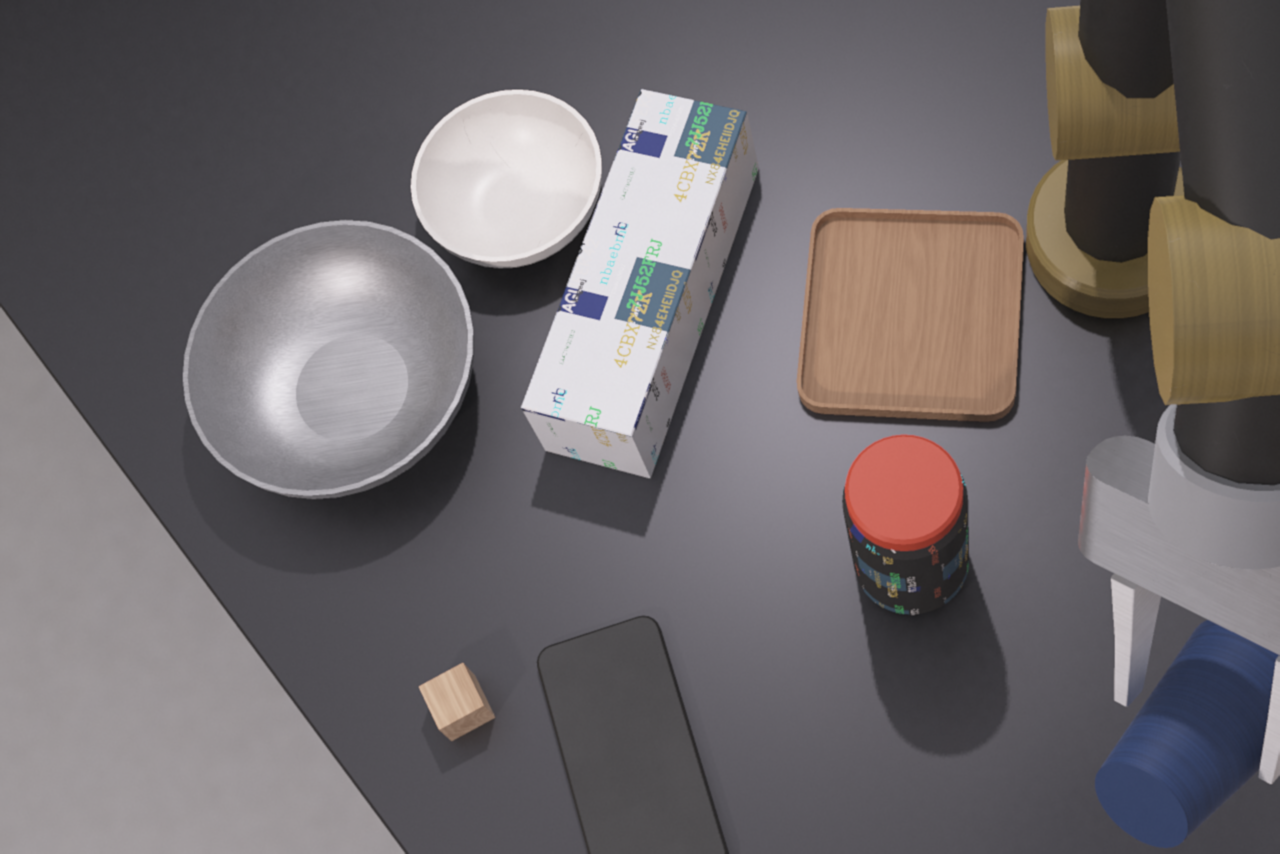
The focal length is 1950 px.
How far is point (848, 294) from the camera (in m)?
1.199
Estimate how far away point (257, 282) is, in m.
1.230
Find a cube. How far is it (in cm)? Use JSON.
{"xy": [456, 702], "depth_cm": 111.5}
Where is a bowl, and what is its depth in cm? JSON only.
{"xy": [507, 178], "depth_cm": 126.8}
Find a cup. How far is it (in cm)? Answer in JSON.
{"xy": [1191, 738], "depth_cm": 86.9}
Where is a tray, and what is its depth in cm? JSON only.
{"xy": [911, 314], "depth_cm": 118.7}
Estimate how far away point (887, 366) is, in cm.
117.7
